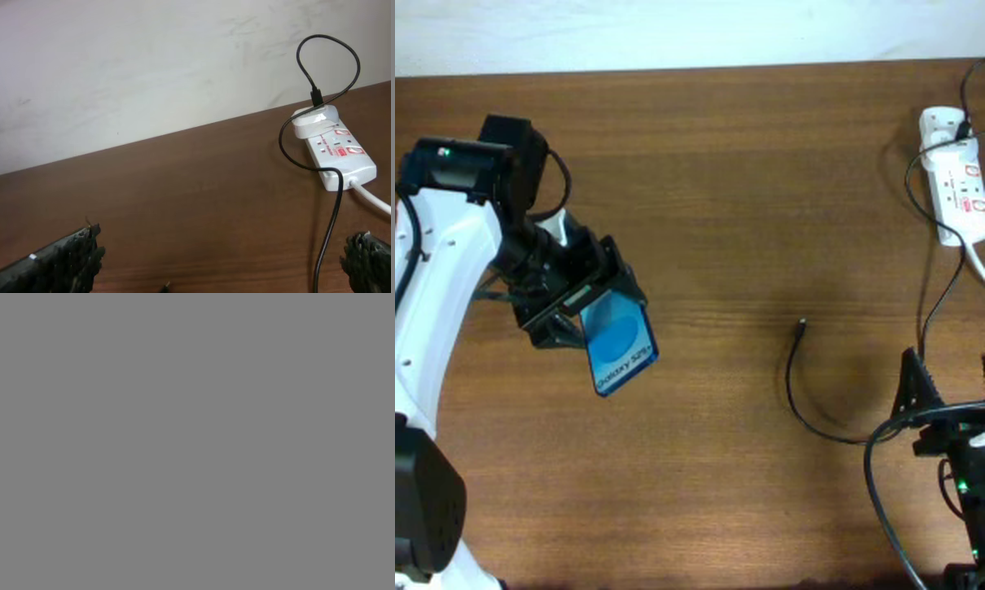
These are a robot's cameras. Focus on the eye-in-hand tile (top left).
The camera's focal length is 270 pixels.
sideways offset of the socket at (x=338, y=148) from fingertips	156 mm right
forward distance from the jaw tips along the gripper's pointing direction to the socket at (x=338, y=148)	265 mm
